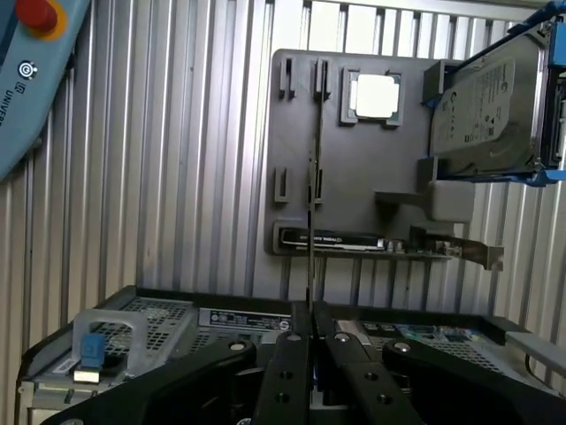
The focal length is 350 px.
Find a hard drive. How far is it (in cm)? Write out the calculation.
Position in the image: (496, 119)
Endpoints: (497, 45), (497, 176)
Size in the image = 176 − 45 = 131 px
Physical size ≈ 10.5 cm
Depth = focal length × physical size ÷ size in the image = 350 × 10.5 ÷ 131 = 28.1 cm
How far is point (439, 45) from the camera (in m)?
0.376
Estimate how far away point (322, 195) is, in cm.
37.3
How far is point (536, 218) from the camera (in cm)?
38.8
